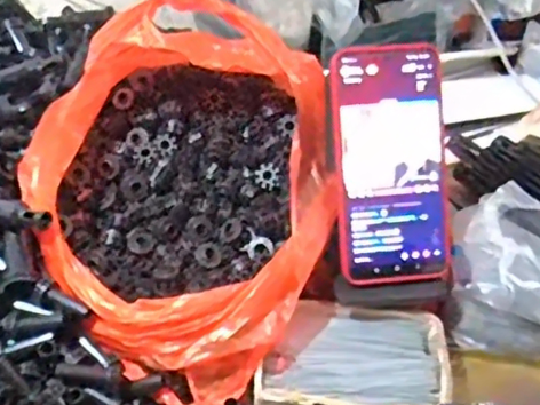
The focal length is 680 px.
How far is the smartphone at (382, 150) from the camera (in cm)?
47.7
